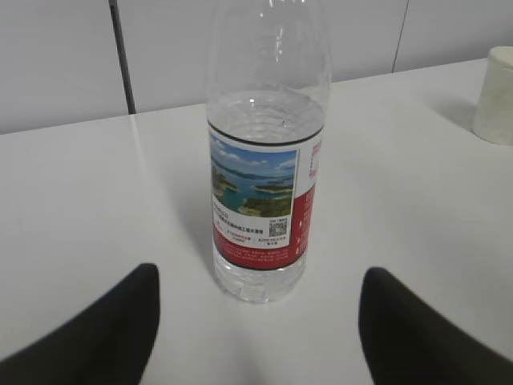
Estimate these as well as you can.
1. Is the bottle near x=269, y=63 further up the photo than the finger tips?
Yes
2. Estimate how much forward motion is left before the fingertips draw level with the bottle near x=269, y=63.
Around 79 mm
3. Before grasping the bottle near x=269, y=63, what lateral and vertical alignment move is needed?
2 mm to the right; 61 mm up
